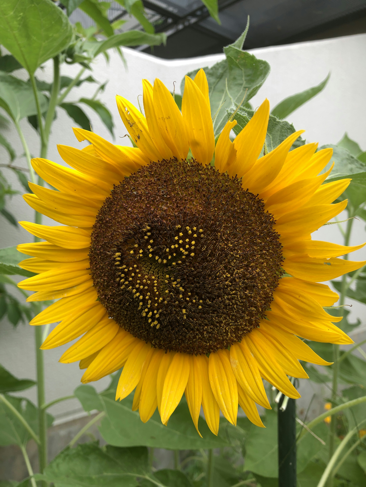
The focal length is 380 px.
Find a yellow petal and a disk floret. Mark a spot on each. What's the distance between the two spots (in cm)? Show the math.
Yellow petal: at (198, 122), depth ≈ 25.8 cm
Disk floret: at (185, 256), depth ≈ 27.9 cm
Difference in the image plane ≈ 9.2 cm
Depth difference = 27.9 − 25.8 = 2.1 cm
Straight-line distance = √(difference in the image plane² + depth difference²) = √(9.2² + 2.1²) = 9.4 cm
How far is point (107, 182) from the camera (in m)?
0.300
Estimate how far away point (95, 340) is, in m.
0.321
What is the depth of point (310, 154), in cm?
24.9
